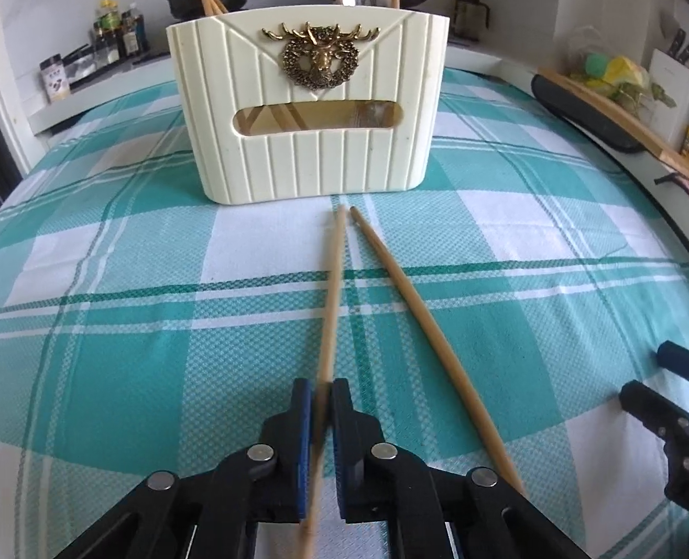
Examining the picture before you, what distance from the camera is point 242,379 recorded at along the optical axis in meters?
0.126

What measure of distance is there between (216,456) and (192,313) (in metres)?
0.072

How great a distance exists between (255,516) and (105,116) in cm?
61.8

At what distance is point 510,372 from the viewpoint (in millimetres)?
133

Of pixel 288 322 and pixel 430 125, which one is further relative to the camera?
pixel 430 125

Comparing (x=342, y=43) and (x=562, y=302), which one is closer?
(x=342, y=43)

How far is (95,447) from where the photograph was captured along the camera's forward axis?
0.313ft

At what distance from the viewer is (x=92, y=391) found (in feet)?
0.369

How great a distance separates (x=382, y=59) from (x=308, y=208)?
0.340 ft

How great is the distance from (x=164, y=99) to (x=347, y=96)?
0.423 m

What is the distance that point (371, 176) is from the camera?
0.668 feet

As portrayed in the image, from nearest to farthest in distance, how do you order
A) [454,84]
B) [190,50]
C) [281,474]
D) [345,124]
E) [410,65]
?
[281,474] < [190,50] < [410,65] < [345,124] < [454,84]

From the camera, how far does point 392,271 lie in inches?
6.50

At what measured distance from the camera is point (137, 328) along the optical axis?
0.138 metres

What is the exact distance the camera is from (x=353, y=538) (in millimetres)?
86

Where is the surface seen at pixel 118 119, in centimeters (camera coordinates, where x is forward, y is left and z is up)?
(36.9, 34.4, 26.4)

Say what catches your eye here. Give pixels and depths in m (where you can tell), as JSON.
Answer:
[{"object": "cream ribbed utensil holder", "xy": [314, 112], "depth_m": 0.166}, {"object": "pot", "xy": [182, 1]}]

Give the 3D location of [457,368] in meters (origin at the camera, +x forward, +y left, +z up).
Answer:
(0.129, -0.049, -0.037)
